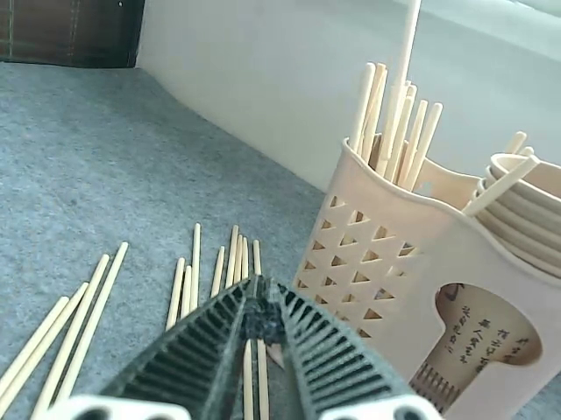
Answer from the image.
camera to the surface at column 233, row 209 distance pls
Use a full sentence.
The surface at column 233, row 209 has a depth from the camera of 423 mm.

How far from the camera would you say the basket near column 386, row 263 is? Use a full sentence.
The camera is separated from the basket near column 386, row 263 by 207 mm.

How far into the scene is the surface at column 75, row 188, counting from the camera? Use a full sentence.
The depth of the surface at column 75, row 188 is 365 mm.

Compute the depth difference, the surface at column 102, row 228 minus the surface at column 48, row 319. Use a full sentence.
Seen from the camera, the surface at column 102, row 228 lies further off than the surface at column 48, row 319 by about 89 mm.

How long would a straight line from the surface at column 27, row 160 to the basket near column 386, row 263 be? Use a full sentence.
The surface at column 27, row 160 and the basket near column 386, row 263 are 353 mm apart.

